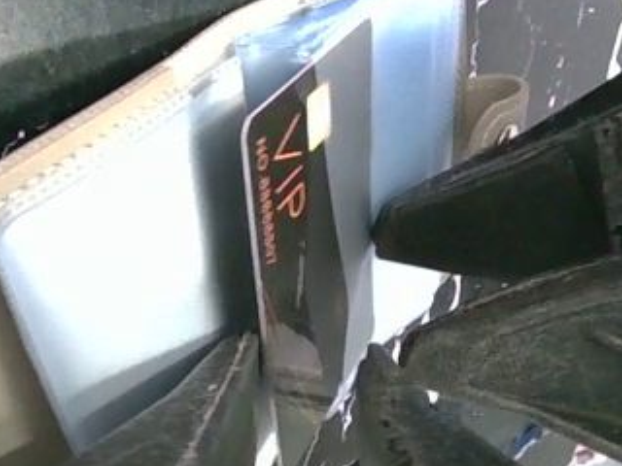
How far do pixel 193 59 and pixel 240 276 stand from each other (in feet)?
0.144

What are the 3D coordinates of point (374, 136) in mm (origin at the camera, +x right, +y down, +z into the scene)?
(14, -21, 166)

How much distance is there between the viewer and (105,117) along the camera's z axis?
106 mm

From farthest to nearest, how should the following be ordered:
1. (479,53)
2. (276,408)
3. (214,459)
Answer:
(479,53), (276,408), (214,459)

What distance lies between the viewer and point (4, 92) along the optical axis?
0.109 meters

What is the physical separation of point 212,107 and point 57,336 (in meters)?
0.044

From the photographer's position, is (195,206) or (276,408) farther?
(276,408)

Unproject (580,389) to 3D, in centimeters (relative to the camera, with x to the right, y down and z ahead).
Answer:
(5.2, 3.0, 14.6)

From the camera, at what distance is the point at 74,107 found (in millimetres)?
118

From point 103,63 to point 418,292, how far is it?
125 millimetres

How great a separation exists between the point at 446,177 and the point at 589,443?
6.6 centimetres

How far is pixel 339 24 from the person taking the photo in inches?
5.63

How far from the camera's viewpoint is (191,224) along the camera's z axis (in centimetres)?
12.9

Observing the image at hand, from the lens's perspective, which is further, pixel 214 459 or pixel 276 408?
pixel 276 408

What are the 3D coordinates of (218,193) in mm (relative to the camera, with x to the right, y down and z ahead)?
(-16, -7, 134)

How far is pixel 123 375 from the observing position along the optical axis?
0.122 metres

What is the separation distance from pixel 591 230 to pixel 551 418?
0.184 ft

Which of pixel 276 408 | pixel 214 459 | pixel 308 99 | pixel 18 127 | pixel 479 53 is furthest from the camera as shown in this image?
pixel 479 53

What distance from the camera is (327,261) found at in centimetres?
16.1

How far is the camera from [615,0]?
288 millimetres

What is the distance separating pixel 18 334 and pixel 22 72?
38 mm

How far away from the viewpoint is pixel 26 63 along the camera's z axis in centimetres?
11.0
